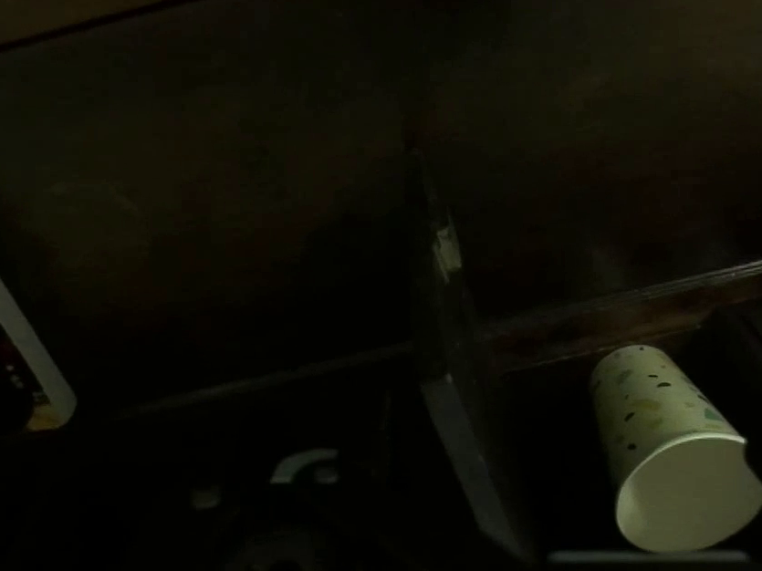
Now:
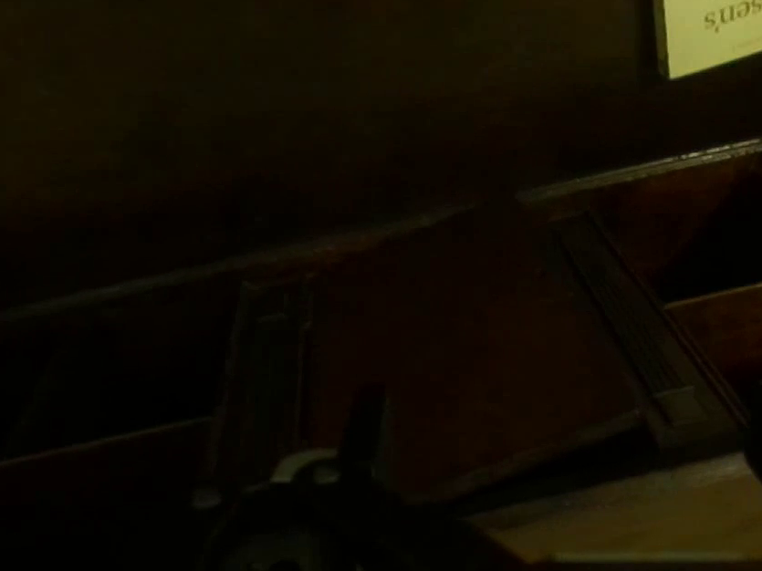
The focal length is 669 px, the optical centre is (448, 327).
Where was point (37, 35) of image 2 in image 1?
[239, 137]
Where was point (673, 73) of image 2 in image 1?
out of view
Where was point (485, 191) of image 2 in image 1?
[665, 273]
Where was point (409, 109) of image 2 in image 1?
[594, 195]
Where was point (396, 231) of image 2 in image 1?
[570, 315]
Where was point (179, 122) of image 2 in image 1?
[363, 215]
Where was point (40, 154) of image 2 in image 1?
[228, 248]
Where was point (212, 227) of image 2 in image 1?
[384, 314]
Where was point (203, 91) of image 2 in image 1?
[391, 184]
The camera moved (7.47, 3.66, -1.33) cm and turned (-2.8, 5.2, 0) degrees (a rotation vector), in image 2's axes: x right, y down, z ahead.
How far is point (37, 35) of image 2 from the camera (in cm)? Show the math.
In image 1: (239, 137)
Lens distortion: small
Corrected for the turn = (239, 137) rotated by (2.8, -5.2, 0) degrees = (166, 94)
Parallax in x = 166 - 37 = 129 px
Pixels from centre = 166 - 448 = -282 px
Depth = (focal length · move right - pixels from centre · move ahead) / parallax = (669 · 7.47 - (-282) · (-1.33)) / 129 = (4997.43 - 375.06) / 129 = 4622.37 / 129 = 35.8 cm
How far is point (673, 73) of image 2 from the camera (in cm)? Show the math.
In image 1: out of view, so can't triangulate
Estimated depth ≈ 40.2 cm
